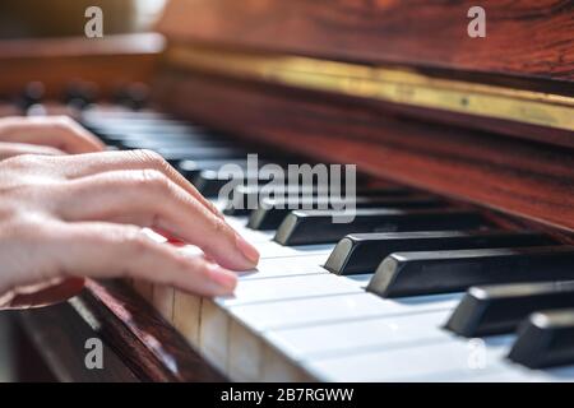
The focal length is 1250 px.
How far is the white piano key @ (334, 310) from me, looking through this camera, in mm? Approximately 372 mm.
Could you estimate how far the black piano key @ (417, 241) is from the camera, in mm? The black piano key @ (417, 241) sits about 421 mm away.
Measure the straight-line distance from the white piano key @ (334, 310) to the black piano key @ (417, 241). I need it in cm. My estimate is 6.0 cm.
